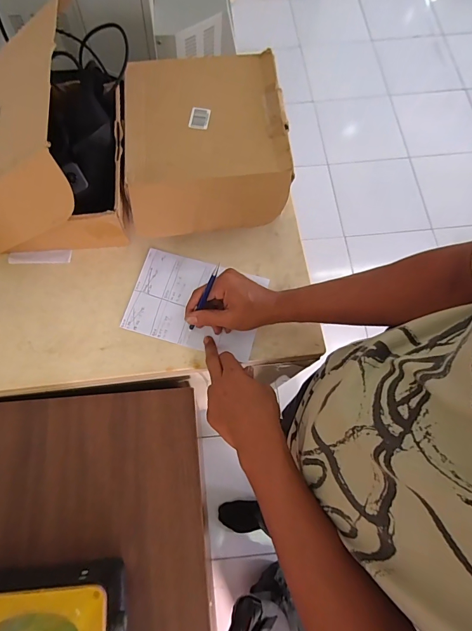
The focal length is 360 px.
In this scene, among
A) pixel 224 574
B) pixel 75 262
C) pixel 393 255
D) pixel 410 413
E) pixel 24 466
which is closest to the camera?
pixel 410 413

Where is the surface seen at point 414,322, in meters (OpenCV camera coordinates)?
(0.181, 0.007, 0.383)

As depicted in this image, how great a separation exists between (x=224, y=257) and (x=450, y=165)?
1748 mm

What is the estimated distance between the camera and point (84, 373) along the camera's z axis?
0.523 meters

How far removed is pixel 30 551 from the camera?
47.0cm

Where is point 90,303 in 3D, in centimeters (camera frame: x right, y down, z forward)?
(-23.8, -2.0, 56.3)

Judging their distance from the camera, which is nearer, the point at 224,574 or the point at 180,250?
the point at 180,250

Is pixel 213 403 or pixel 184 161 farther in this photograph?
pixel 184 161

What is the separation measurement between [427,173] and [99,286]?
1849mm

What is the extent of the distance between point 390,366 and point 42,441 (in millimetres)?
499

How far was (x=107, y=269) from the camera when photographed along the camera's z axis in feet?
1.918

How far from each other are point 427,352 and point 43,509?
21.22 inches

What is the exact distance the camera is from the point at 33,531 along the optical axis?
48.2 cm

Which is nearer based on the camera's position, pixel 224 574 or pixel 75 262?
pixel 75 262

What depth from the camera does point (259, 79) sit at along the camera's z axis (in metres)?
0.593

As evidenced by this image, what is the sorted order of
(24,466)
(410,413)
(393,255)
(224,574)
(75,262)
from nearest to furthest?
(410,413) < (24,466) < (75,262) < (224,574) < (393,255)

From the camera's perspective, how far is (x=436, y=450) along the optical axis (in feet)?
0.853

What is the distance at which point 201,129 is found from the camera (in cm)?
56.5

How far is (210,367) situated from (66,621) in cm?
34.3

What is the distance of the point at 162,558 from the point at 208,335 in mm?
327

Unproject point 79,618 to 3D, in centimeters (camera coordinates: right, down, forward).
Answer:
(-18.1, 34.8, 39.4)

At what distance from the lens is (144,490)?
1.752ft

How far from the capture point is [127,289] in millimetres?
579
